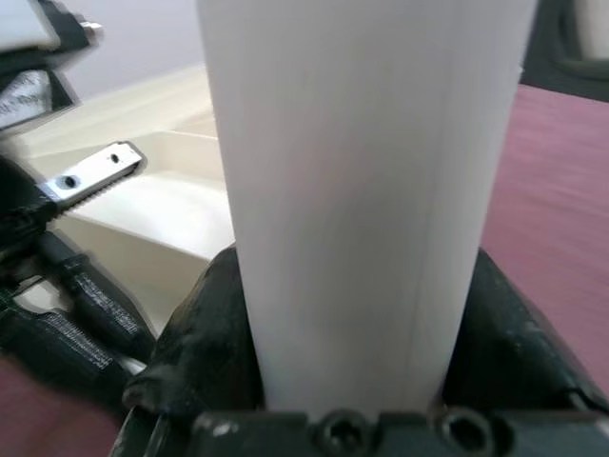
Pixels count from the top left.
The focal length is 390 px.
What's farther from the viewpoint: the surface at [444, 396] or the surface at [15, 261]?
The more distant is the surface at [15, 261].
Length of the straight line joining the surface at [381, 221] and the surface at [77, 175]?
The distance is about 6 inches.
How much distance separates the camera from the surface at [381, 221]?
Close to 2 inches.
